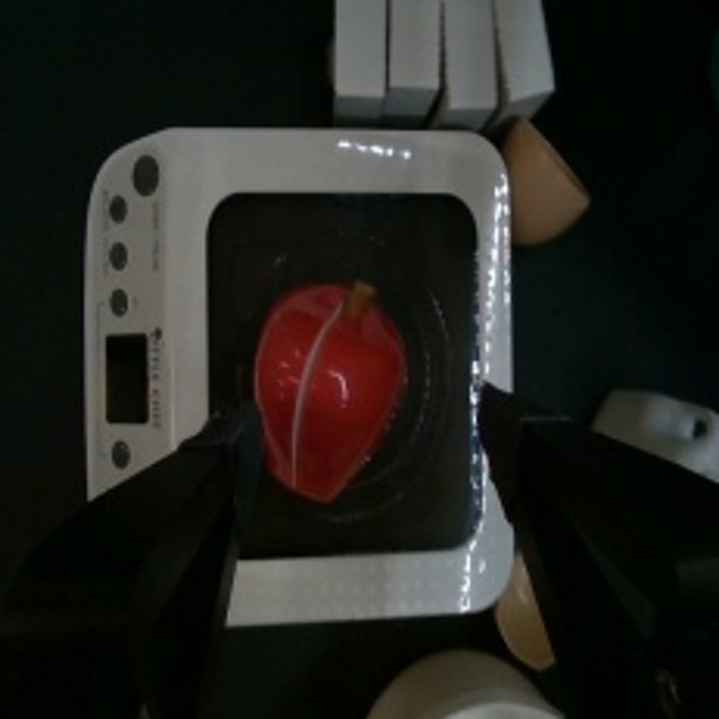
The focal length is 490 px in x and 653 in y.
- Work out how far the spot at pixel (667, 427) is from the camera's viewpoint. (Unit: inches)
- ~8.2 inches
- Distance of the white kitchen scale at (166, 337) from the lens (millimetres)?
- ~190 millimetres
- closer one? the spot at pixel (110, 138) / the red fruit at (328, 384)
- The red fruit at (328, 384)
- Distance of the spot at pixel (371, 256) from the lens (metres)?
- ~0.204 metres
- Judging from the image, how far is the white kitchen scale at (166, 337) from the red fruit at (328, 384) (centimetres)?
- ~7.0 centimetres
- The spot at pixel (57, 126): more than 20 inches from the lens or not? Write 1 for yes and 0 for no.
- 0
